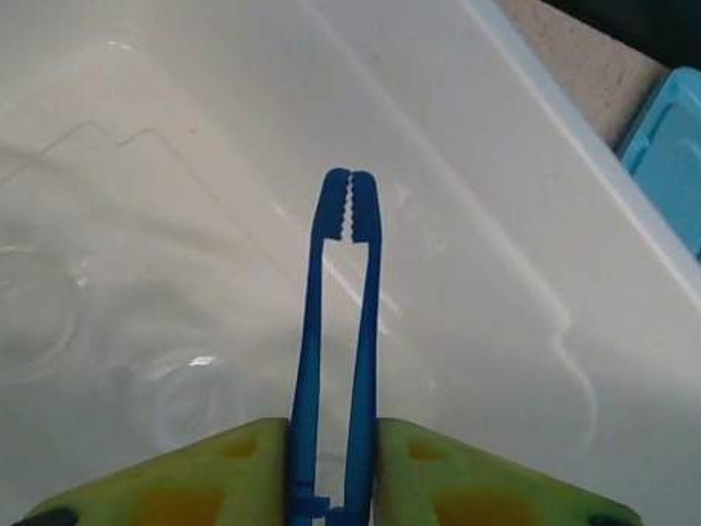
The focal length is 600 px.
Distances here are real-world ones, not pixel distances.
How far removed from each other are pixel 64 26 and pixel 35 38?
0.01m

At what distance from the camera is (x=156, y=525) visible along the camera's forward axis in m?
0.07

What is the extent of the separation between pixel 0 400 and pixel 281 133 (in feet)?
0.56

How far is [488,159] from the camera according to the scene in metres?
0.21

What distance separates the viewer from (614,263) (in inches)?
8.16

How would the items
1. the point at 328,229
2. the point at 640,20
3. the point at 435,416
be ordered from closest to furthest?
the point at 328,229
the point at 435,416
the point at 640,20

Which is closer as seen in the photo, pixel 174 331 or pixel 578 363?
pixel 578 363

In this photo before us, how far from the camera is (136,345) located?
279 millimetres

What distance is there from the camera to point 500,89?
0.19 meters

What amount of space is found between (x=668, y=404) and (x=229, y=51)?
229mm

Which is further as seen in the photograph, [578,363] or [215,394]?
[215,394]

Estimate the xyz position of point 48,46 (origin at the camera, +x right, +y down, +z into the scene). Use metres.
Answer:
(-0.140, -0.100, 0.262)

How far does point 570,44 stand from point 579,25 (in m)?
0.02

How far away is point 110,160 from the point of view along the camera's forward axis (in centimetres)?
28.4

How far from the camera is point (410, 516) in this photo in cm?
6.4

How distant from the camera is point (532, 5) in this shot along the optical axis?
43.6 centimetres

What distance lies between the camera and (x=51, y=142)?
0.27 meters

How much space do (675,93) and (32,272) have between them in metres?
0.48

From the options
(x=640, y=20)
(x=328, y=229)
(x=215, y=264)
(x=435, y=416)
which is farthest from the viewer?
(x=640, y=20)

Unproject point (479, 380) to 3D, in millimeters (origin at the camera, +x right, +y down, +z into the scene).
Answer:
(65, 59, 308)

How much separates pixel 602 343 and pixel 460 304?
0.205 ft

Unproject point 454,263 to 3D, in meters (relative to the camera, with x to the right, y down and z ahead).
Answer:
(0.045, 0.000, 0.260)

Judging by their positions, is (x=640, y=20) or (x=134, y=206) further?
(x=640, y=20)
